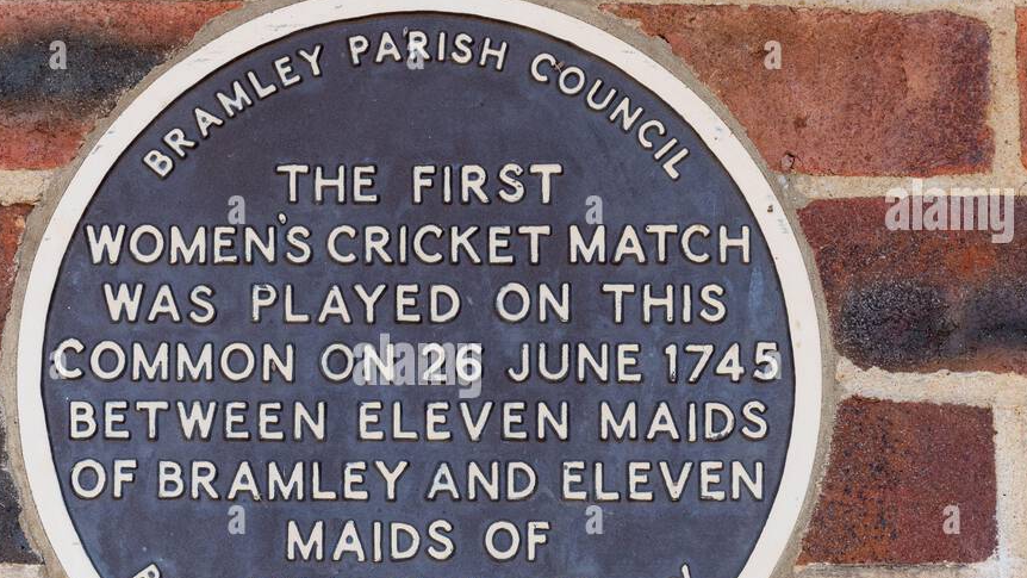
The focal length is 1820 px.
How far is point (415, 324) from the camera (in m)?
0.685
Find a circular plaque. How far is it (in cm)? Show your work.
Position in the image: (418, 379)
Opposite edges: (10, 392), (821, 373)
Size in pixels = √((821 − 10)² + (392 − 373)²) = 811 px
True size ≈ 30.6 cm
Distance = focal length × true size ÷ size in pixels = 1820 × 30.6 ÷ 811 = 68.7 cm
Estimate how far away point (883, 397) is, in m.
0.686
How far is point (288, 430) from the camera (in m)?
0.684
